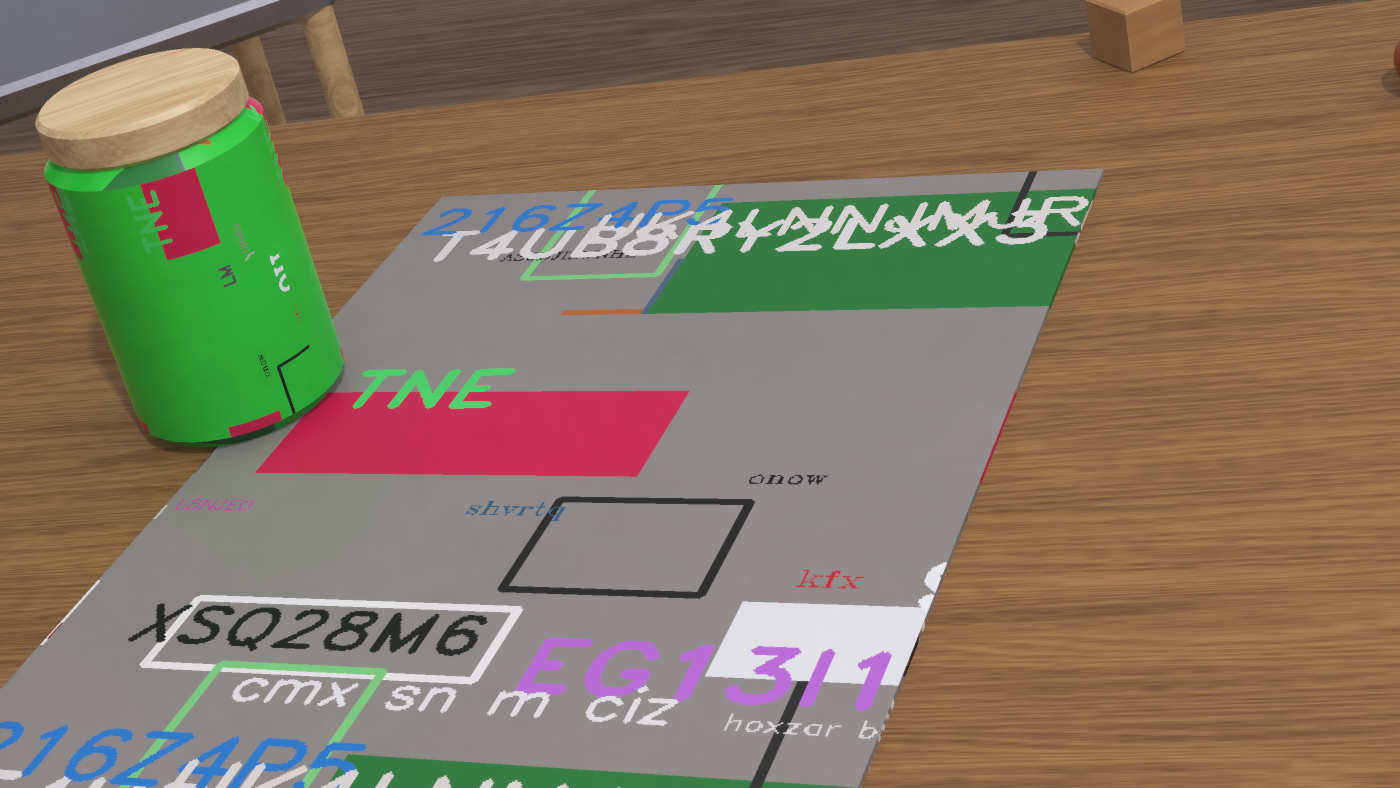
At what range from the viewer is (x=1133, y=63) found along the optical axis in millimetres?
938

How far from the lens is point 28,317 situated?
3.147 ft

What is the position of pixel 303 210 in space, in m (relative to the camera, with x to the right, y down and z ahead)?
(-0.177, -0.082, 0.999)

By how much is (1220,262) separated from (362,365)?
0.320 m

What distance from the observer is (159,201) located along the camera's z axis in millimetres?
763

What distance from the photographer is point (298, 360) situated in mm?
811

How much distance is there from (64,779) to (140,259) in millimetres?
197

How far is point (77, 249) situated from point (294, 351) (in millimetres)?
84

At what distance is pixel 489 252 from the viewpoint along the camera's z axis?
91.5cm

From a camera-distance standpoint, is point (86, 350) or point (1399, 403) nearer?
point (1399, 403)

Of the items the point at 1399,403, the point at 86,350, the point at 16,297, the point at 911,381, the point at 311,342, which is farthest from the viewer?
the point at 16,297

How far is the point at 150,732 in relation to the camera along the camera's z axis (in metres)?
0.670

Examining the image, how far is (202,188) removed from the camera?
0.767 meters

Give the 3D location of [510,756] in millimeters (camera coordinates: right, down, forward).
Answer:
(-53, 101, 623)

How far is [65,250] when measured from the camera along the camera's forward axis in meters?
1.016

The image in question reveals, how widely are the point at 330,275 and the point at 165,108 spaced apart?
0.594 feet

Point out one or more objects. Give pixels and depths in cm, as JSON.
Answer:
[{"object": "jar", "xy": [190, 246], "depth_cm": 77.3}]

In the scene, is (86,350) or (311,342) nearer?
(311,342)
